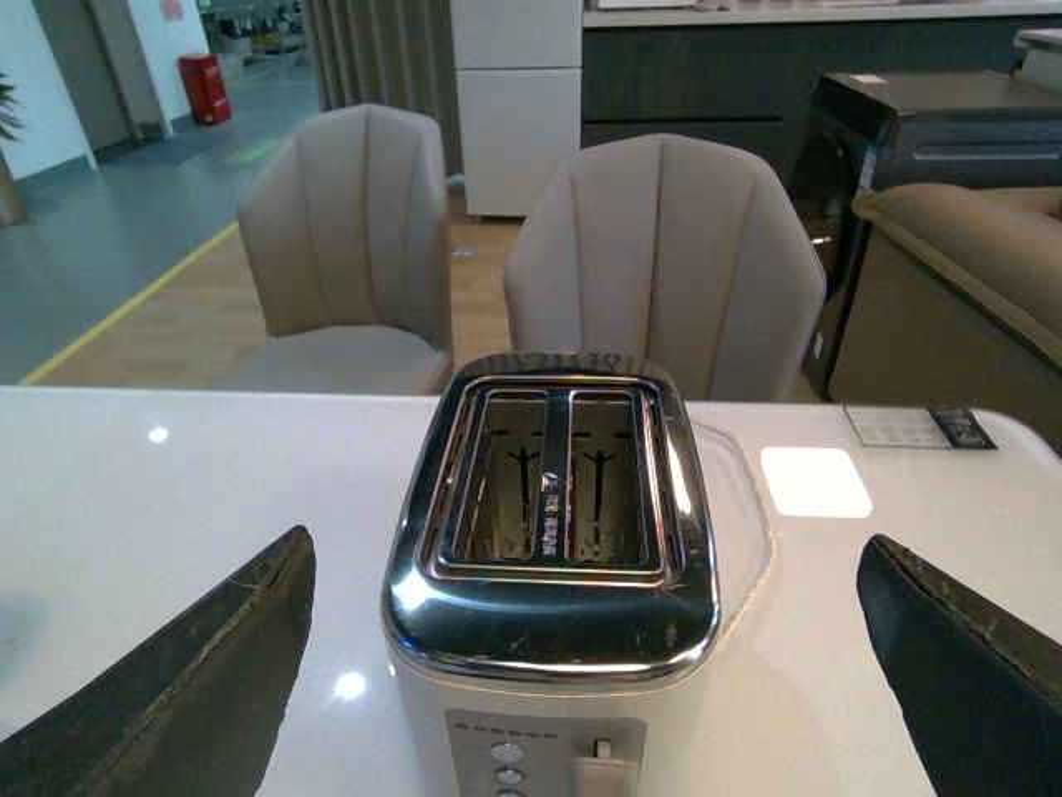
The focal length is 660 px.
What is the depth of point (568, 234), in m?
1.046
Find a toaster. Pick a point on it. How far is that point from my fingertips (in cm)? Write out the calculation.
Where the fingertips would meet: pixel (582, 554), depth ≈ 10.0 cm
Toaster: pixel (551, 598), depth ≈ 28.1 cm
Forward = object depth − fingertip depth = 28.1 − 10.0 = 18.1 cm
Right of the fingertips ≈ 0.1 cm
Down from the fingertips ≈ 5.9 cm
Distance = √(forward² + right² + down²) = √(18.1² + 0.1² + 5.9²) = 19.0 cm
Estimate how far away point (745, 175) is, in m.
1.000
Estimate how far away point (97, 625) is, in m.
0.515
